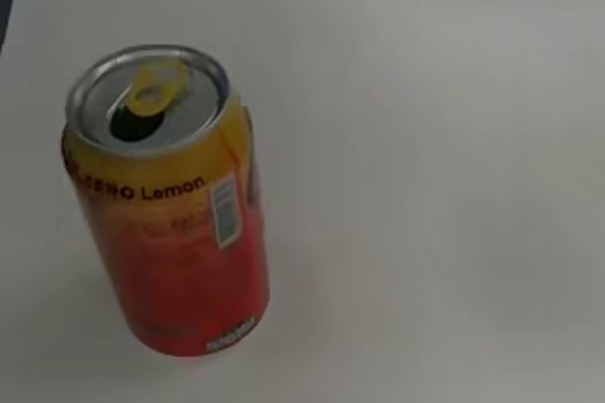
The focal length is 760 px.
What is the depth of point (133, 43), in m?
0.47
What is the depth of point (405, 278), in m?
0.36
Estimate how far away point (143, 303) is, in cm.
30.1
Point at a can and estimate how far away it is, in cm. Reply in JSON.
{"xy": [164, 166], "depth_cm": 24.5}
